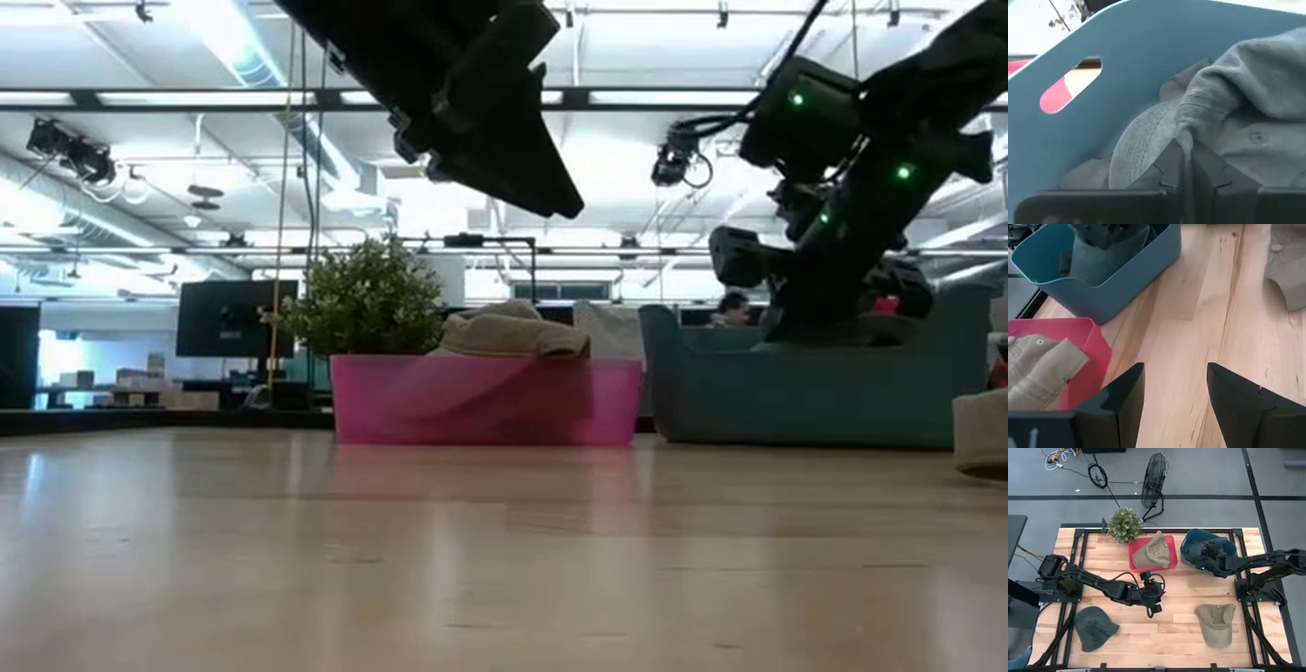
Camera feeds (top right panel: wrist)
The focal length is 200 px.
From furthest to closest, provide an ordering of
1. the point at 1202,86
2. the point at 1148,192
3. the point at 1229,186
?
1. the point at 1202,86
2. the point at 1229,186
3. the point at 1148,192

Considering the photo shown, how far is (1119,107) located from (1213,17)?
125 millimetres

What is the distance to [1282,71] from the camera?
0.383ft

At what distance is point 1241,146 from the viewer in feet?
0.374

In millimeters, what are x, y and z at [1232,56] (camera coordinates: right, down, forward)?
(45, -33, 119)

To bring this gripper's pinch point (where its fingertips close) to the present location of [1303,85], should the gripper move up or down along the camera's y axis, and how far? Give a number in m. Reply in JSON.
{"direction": "up", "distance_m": 0.036}

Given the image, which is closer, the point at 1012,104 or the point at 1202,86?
the point at 1202,86

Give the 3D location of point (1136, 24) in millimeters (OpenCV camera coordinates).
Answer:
(-18, -80, 186)

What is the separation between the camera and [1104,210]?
1.40 inches

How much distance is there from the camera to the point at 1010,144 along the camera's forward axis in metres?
0.154

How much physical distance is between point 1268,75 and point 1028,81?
16.4 centimetres

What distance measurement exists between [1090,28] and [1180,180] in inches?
5.80

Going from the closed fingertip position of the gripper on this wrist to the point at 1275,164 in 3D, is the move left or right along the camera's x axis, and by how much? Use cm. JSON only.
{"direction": "right", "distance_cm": 5.1}

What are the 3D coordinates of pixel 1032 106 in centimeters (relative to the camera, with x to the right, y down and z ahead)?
(-9.5, -0.4, 15.8)

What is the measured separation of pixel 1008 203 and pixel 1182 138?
15.4 centimetres

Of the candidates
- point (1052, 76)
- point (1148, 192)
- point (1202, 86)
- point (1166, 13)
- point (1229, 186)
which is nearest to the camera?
point (1148, 192)

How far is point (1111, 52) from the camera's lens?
0.611 feet

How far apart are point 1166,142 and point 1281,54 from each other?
84mm

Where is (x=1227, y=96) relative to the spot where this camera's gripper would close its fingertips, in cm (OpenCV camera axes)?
(2.4, -2.8, 0.3)

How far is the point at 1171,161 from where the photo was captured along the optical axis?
0.077 meters

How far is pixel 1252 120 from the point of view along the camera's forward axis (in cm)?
12.4

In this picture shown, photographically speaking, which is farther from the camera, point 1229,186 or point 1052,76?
point 1052,76

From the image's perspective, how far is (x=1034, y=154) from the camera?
169 mm

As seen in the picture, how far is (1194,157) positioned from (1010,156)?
0.146 meters

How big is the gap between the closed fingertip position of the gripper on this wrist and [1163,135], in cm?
1.8

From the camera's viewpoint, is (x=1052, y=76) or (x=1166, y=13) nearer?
(x=1052, y=76)

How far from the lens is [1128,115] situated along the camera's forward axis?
0.743 feet
